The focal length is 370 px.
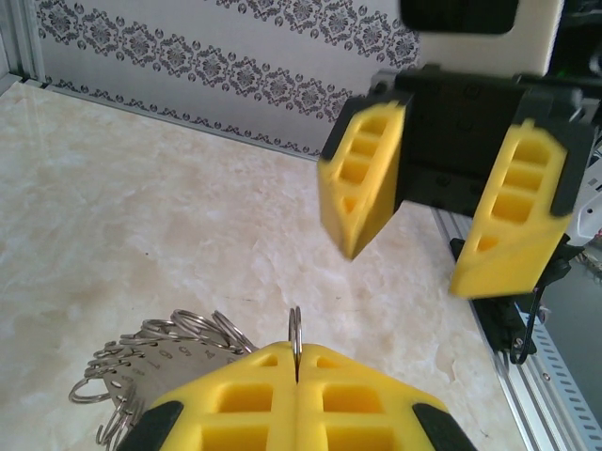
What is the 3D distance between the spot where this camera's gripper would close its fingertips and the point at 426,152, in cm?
12.8

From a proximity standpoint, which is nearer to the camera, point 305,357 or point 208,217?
point 305,357

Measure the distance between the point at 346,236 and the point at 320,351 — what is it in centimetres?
5.5

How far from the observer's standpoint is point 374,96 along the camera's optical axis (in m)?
0.162

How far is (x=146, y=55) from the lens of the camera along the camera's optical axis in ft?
2.030

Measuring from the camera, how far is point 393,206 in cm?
18.3

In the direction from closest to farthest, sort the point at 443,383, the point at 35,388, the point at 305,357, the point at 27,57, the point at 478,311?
the point at 305,357 < the point at 35,388 < the point at 443,383 < the point at 478,311 < the point at 27,57

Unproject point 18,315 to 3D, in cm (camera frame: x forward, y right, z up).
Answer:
(33.1, -25.0, -7.9)

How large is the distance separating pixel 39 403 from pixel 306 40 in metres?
0.592

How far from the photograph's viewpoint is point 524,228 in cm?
11.5

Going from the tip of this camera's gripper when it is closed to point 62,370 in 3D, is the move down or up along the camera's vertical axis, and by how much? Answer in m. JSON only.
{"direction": "down", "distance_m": 0.087}

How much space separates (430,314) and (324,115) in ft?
1.334

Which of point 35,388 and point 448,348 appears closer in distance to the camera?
point 35,388

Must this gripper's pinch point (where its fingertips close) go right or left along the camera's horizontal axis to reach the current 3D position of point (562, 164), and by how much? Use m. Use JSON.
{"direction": "right", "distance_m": 0.088}

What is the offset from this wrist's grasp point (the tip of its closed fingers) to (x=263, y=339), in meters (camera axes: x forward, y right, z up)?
(0.300, -0.034, -0.084)

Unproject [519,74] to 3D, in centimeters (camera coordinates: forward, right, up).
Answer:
(15.1, 9.3, 6.4)

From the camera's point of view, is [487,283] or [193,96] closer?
[487,283]

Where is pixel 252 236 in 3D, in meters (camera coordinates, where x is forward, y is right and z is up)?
(0.492, -0.056, -0.010)

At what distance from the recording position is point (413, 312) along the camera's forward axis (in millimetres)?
489

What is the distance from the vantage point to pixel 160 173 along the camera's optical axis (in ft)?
1.700

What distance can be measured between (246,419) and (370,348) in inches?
15.56

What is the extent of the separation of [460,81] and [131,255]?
1.222 ft

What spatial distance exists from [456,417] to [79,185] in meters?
0.519

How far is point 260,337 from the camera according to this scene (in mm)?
394

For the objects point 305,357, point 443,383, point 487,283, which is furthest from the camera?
point 443,383

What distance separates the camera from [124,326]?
356 millimetres

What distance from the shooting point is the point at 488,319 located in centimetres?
51.2
